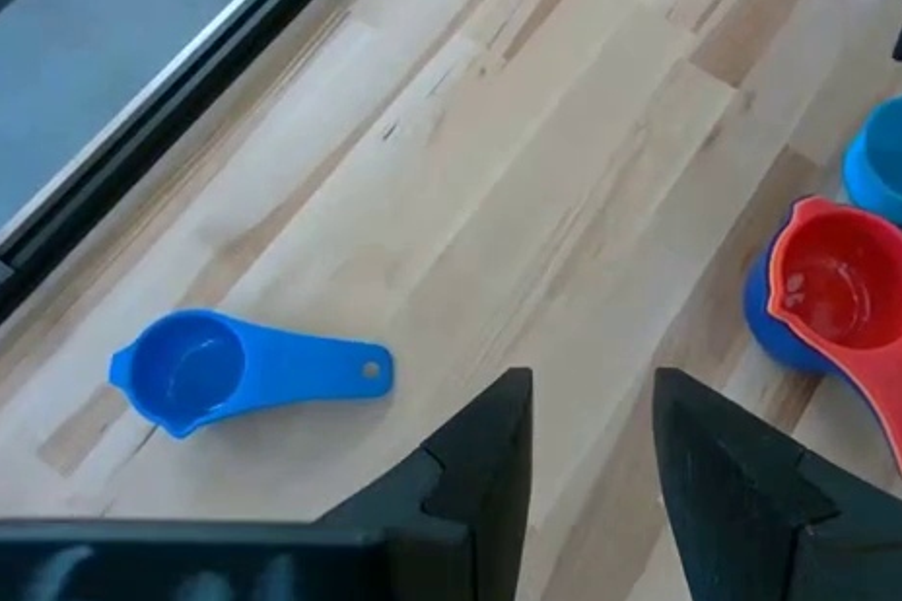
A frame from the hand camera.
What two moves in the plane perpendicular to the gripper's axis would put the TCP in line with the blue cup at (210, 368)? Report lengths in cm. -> Left by 19.2 centimetres, then down by 10.1 centimetres
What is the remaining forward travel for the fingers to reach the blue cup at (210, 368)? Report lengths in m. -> 0.208 metres
